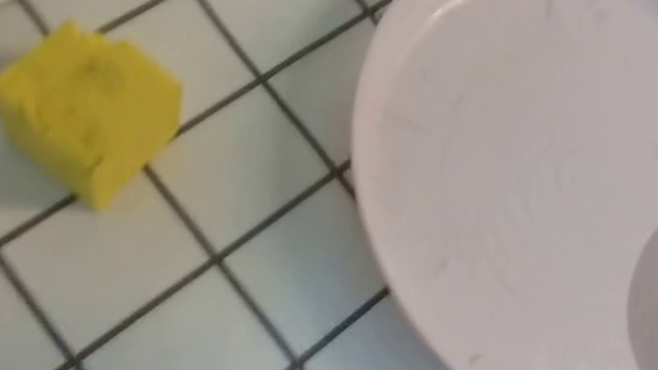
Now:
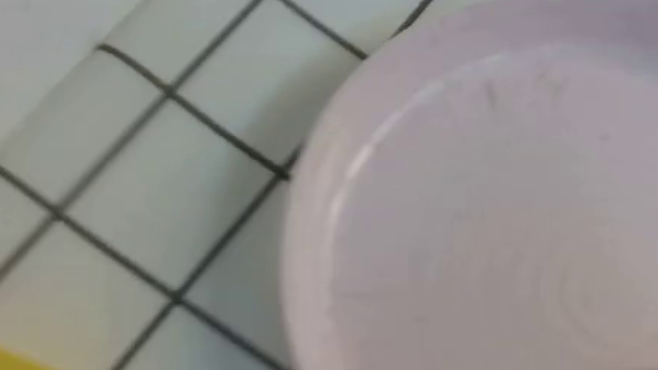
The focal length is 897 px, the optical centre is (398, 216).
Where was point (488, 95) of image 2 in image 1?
[545, 1]
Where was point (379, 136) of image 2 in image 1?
[452, 5]
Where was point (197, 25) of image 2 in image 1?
out of view
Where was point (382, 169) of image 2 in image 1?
[447, 31]
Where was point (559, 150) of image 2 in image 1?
[588, 62]
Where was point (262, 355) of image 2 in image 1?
[317, 144]
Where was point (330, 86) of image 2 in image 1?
out of view
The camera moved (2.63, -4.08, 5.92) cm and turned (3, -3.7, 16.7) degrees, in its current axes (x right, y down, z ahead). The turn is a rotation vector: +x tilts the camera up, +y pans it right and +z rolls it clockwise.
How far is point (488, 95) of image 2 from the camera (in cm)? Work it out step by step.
Same point in image 1: (545, 1)
Lens distortion: small
With the camera's turn undone = (545, 1) rotated by (-3, 3.7, -16.7) degrees = (541, 6)
Disparity in y = 6 - 95 = -89 px
Pixels from centre = 6 - 216 = -210 px
Depth = (focal length * move down - pixels from centre * move ahead) / disparity = (897 * (-4.08) - (-210) * 5.92) / (-89) = (-3659.76 - (-1243.2)) / (-89) = -2416.56 / (-89) = 27.2 cm
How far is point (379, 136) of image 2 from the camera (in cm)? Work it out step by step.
Same point in image 1: (452, 5)
Lens distortion: small
With the camera's turn undone = (452, 5) rotated by (-3, 3.7, -16.7) degrees = (453, 38)
Disparity in y = 38 - 136 = -98 px
Pixels from centre = 38 - 216 = -178 px
Depth = (focal length * move down - pixels from centre * move ahead) / disparity = (897 * (-4.08) - (-178) * 5.92) / (-98) = (-3659.76 - (-1053.76)) / (-98) = -2606 / (-98) = 26.6 cm
